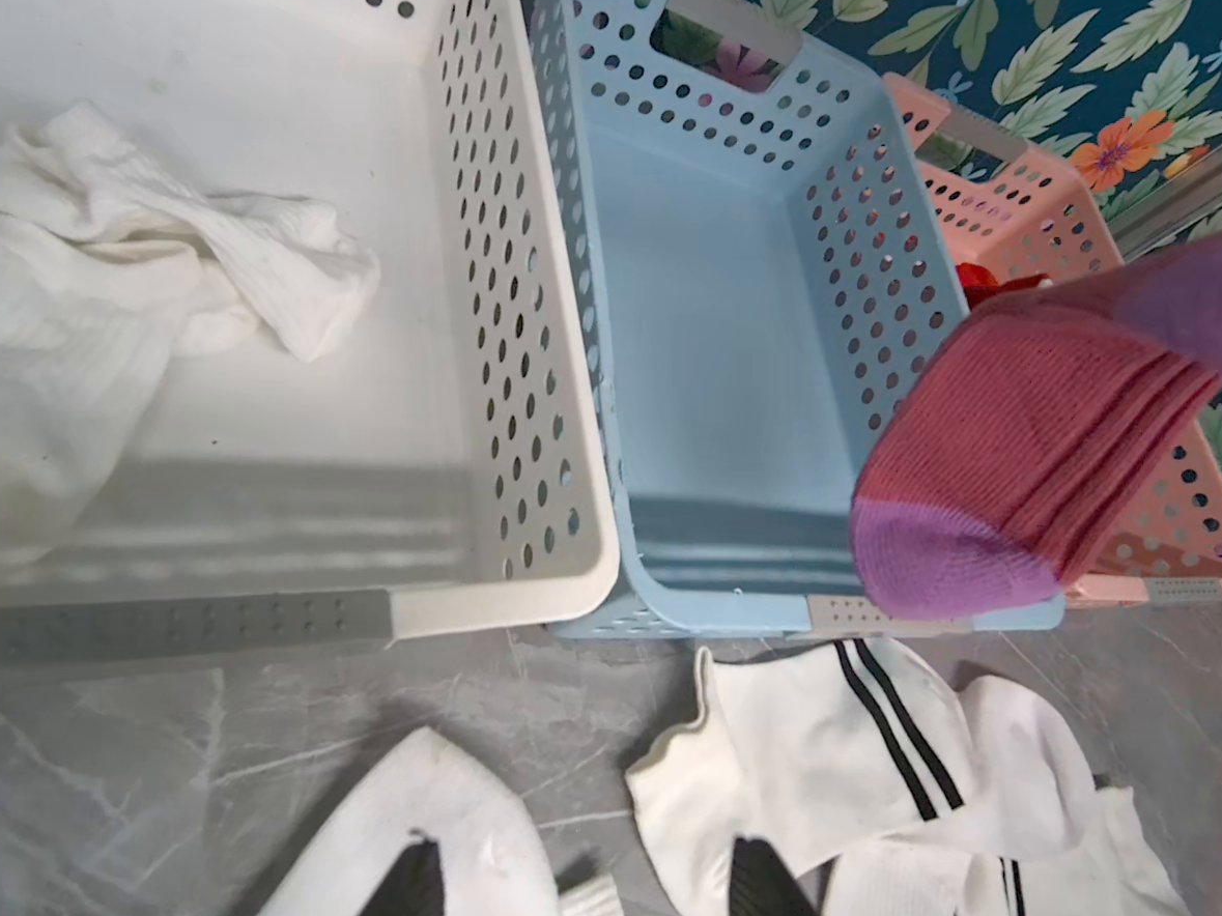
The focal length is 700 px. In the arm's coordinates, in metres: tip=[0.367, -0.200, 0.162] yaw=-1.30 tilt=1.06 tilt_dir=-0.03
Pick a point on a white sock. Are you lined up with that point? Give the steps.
White sock: pixel (428, 795)
Where the gripper would land if lowered straight down: (369, 890)
Error right in the picture ≈ 0.010 m
Error up in the picture ≈ 0.023 m
Picture right, in the arm's axes = (cos(yaw), sin(yaw)) = (cos(-1.30), sin(-1.30)) = (0.267, -0.964)
Picture up, in the arm's axes = (-sin(yaw), cos(yaw)) = (0.964, 0.267)
Move = error right · picture right + error up · picture up = 0.010 · (0.267, -0.964) + 0.023 · (0.964, 0.267) = (0.025, -0.003) m
New position = tip + move = (0.367, -0.200) + (0.025, -0.003) = (0.392, -0.203) m
Length of the move = √(0.025² + (-0.003)²) = 0.025 m
Lined up (within 0.02 m)? 0.025 ≥ 0.02, so no
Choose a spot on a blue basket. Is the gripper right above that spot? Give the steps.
Blue basket: pixel (767, 281)
Where the gripper would land if lowered straight down: (369, 890)
Error right in the picture ≈ 0.179 m
Error up in the picture ≈ 0.296 m
Picture right, in the arm's axes = (cos(yaw), sin(yaw)) = (cos(-1.30), sin(-1.30)) = (0.267, -0.964)
Picture up, in the arm's axes = (-sin(yaw), cos(yaw)) = (0.964, 0.267)
Move = error right · picture right + error up · picture up = 0.179 · (0.267, -0.964) + 0.296 · (0.964, 0.267) = (0.333, -0.094) m
New position = tip + move = (0.367, -0.200) + (0.333, -0.094) = (0.700, -0.294) m
Length of the move = √(0.333² + (-0.094)²) = 0.346 m
Lined up (within 0.02 m)? 0.346 ≥ 0.02, so no
